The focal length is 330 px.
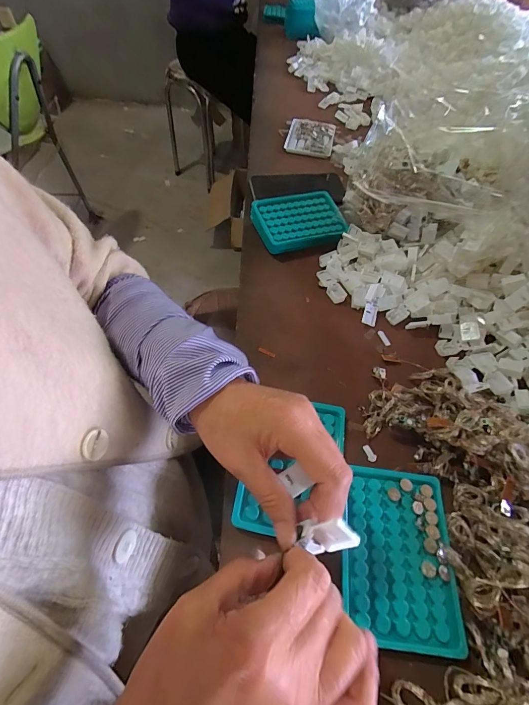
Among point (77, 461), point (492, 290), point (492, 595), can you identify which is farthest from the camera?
point (492, 290)

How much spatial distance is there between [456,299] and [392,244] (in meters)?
0.12

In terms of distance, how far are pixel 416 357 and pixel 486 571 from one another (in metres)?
0.22

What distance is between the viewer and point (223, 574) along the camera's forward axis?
201 mm

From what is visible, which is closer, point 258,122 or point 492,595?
point 492,595

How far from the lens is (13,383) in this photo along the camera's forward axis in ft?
0.65

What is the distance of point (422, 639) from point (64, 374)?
1.093 feet

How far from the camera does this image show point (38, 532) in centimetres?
20.1

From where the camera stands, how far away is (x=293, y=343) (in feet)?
1.37

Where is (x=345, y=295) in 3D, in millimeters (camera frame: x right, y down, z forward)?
(112, -79, 458)

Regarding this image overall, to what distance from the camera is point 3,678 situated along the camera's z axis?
0.17 metres

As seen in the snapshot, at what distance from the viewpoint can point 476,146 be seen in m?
0.53

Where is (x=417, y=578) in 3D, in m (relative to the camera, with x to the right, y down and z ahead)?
(0.130, 0.191, 0.281)

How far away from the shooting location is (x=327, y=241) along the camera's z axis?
0.51 m

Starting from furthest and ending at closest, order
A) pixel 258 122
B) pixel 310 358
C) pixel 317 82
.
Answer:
1. pixel 317 82
2. pixel 258 122
3. pixel 310 358

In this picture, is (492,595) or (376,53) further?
(376,53)

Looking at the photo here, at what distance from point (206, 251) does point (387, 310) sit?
4.520ft

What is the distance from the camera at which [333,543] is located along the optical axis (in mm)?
207

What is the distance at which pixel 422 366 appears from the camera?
0.41 meters

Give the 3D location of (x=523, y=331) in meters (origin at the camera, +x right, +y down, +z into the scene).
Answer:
(0.333, -0.027, 0.427)

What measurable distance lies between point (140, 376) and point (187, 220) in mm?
1667

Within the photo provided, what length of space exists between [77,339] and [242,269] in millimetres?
280

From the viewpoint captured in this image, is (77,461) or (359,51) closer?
(77,461)
